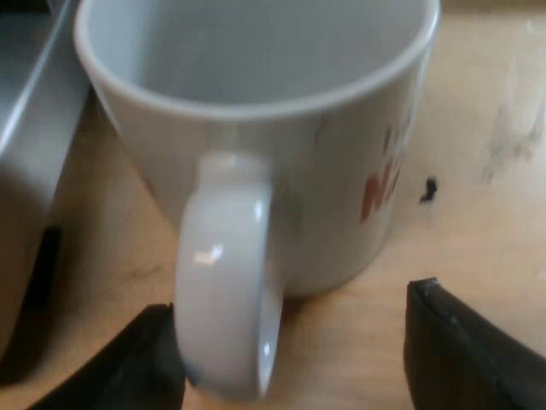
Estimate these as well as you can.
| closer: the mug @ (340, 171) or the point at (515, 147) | mug @ (340, 171) |
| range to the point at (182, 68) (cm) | 16 |
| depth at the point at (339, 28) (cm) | 16 |
